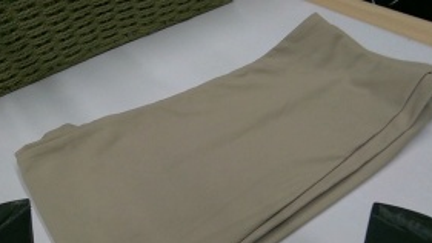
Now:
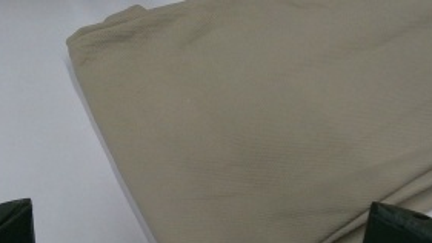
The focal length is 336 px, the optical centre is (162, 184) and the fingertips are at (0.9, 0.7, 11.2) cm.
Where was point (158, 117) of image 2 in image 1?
[85, 205]
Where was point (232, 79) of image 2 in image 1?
[137, 172]
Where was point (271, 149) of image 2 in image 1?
[165, 219]
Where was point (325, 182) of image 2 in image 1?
[202, 237]
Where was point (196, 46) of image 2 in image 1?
[110, 151]
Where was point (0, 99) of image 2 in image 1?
out of view
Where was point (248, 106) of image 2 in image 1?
[148, 191]
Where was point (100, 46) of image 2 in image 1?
[41, 157]
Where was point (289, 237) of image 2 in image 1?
out of view
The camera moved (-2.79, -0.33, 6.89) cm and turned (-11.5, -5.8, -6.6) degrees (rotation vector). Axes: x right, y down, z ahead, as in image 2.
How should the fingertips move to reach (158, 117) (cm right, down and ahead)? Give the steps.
In image 1: (85, 205)
Lens distortion: small
Without the rotation = (85, 205) rotated by (11.5, 5.8, 6.6) degrees = (122, 131)
Disparity in x = 122 - 158 = -36 px
Pixels from centre = 122 - 162 = -40 px
Depth = (focal length * move right - pixels from centre * move ahead) / disparity = (336 * (-2.79) - (-40) * 6.89) / (-36) = (-937.44 - (-275.6)) / (-36) = -661.84 / (-36) = 18.4 cm
Right of the camera = (x - centre x) * depth / focal length = (158 - 162) * 18.4 / 336 = -0.2 cm
Down from the camera = (y - centre y) * depth / focal length = (117 - 184) * 18.4 / 336 = -3.7 cm
Offset = (right, down, depth) - fingertips = (-0.2, -3.7, 18.4) - (0.9, 0.7, 11.2) = (-1.1, -4.4, 7.2) cm
Between the fingers? no
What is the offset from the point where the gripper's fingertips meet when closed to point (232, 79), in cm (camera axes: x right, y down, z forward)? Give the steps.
In image 1: (137, 172)
Lens distortion: small
Without the rotation = (137, 172) rotated by (11.5, 5.8, 6.6) degrees = (176, 102)
Disparity in x = 176 - 232 = -56 px
Pixels from centre = 176 - 162 = 14 px
Depth = (focal length * move right - pixels from centre * move ahead) / disparity = (336 * (-2.79) - 14 * 6.89) / (-56) = (-937.44 - 96.46) / (-56) = -1033.9 / (-56) = 18.5 cm
Right of the camera = (x - centre x) * depth / focal length = (232 - 162) * 18.5 / 336 = 3.9 cm
Down from the camera = (y - centre y) * depth / focal length = (79 - 184) * 18.5 / 336 = -5.8 cm
Offset = (right, down, depth) - fingertips = (3.9, -5.8, 18.5) - (0.9, 0.7, 11.2) = (3.0, -6.5, 7.3) cm
Between the fingers? no
